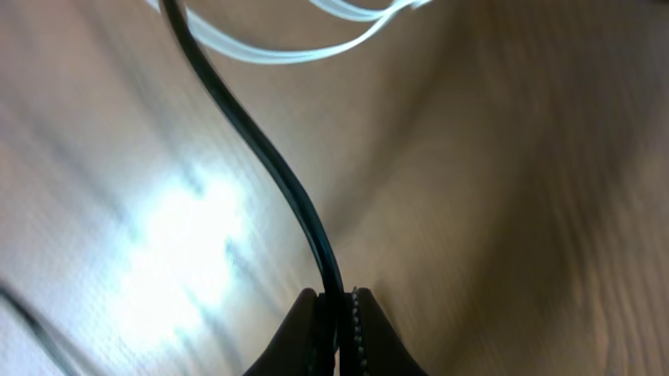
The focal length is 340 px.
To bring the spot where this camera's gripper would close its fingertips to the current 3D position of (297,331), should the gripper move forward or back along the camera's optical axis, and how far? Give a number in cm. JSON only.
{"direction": "back", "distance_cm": 2.7}

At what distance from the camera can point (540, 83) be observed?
0.690 ft

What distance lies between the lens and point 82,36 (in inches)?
7.35

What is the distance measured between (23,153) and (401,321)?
0.262 meters

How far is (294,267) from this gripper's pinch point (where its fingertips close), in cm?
13.6

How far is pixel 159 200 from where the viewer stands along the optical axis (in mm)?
210

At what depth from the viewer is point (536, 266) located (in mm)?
239

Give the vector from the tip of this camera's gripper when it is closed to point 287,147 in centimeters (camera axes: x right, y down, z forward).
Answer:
(-2.9, -5.9, 11.3)

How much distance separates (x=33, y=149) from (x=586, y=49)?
34.0cm

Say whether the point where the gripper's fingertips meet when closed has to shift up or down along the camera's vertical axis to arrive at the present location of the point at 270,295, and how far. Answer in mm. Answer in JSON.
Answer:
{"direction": "down", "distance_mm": 39}

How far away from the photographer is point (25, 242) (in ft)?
0.691

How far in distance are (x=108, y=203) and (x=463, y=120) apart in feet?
0.744

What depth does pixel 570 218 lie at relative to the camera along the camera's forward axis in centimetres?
23.2

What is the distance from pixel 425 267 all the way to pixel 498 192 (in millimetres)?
70

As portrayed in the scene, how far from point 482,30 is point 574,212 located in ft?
0.453

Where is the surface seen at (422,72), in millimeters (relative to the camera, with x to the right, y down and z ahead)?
(51, -70, 204)

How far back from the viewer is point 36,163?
7.89 inches

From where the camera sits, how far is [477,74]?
0.677 ft

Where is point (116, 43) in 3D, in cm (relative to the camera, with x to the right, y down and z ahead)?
(-12.4, -8.2, 18.9)

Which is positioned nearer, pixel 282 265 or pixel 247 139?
pixel 247 139

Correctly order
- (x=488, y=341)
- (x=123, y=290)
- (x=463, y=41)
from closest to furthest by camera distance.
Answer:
(x=463, y=41) → (x=123, y=290) → (x=488, y=341)

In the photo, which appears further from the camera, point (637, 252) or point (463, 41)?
point (637, 252)

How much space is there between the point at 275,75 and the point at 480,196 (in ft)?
0.496

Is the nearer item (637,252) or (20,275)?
(20,275)

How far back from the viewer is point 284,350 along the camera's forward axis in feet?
0.203

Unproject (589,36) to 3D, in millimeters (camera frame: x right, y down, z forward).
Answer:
(154, -94, 206)

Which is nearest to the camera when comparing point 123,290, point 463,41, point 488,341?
point 463,41
